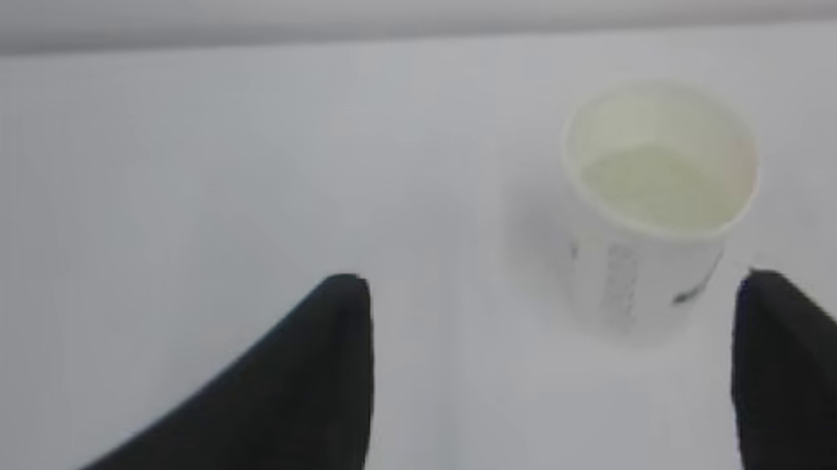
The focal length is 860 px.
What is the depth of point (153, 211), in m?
0.444
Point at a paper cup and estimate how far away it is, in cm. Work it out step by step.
Pixel: (660, 156)
Endpoints: (660, 81), (660, 337)
Size in pixels = 337 - 81 = 256 px
Actual size ≈ 11.8 cm
Depth = focal length × actual size / size in pixels = 860 × 11.8 / 256 = 39.6 cm
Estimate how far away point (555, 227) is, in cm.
44.5
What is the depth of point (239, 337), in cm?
39.6
